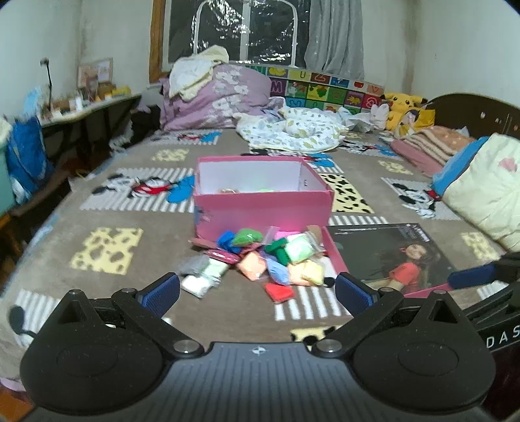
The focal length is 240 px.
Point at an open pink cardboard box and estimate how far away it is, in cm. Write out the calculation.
Pixel: (260, 201)
Edge pixels: (194, 201), (333, 199)
Size in the image = √((333 - 194)² + (201 - 199)²) = 139 px
True size ≈ 27.6 cm
Depth = focal length · true size / size in the image = 240 · 27.6 / 139 = 47.7 cm
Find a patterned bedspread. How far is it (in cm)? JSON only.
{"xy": [107, 227], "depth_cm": 49.0}
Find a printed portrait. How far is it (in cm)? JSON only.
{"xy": [390, 256], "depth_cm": 43.1}
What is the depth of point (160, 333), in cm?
6.4
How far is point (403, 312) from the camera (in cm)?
7.8
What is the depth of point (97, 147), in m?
1.732
